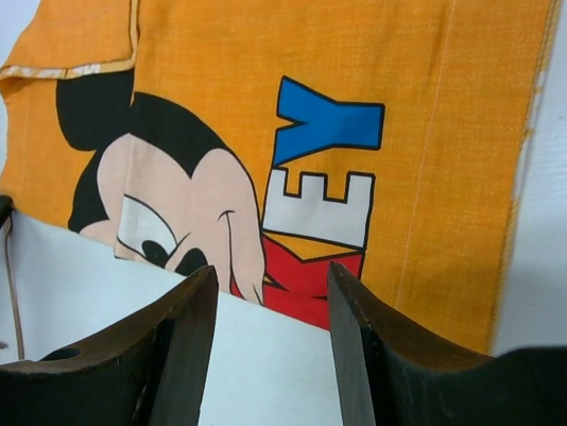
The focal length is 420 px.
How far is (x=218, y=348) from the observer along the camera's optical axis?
303 mm

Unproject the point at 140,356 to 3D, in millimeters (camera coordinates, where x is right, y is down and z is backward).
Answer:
(-25, 25, -74)

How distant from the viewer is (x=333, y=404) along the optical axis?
0.809 ft

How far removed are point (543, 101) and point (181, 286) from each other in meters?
0.172

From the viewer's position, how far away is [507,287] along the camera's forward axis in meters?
0.192

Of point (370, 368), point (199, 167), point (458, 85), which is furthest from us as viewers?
point (199, 167)

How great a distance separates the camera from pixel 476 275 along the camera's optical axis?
0.653 ft

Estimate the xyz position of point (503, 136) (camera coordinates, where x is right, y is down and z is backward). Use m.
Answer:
(0.101, -0.035, -0.191)

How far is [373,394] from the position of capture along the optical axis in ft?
0.244

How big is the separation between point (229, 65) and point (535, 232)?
21.3 cm

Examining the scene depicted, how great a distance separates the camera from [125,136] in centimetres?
36.0

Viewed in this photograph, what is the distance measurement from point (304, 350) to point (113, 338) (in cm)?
19.2

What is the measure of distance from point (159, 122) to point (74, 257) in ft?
0.609

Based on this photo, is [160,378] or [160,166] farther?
[160,166]

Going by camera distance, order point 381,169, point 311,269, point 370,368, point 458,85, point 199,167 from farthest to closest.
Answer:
1. point 199,167
2. point 311,269
3. point 381,169
4. point 458,85
5. point 370,368

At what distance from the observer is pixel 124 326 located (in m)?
0.091

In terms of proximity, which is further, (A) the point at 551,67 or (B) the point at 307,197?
(B) the point at 307,197

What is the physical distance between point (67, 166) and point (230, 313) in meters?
0.252

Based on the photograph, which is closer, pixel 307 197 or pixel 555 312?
pixel 555 312

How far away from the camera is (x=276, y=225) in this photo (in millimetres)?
269

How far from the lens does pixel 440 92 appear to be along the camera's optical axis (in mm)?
207

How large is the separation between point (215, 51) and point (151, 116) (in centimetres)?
8.0

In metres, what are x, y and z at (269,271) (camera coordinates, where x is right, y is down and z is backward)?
(-0.009, 0.038, -0.273)
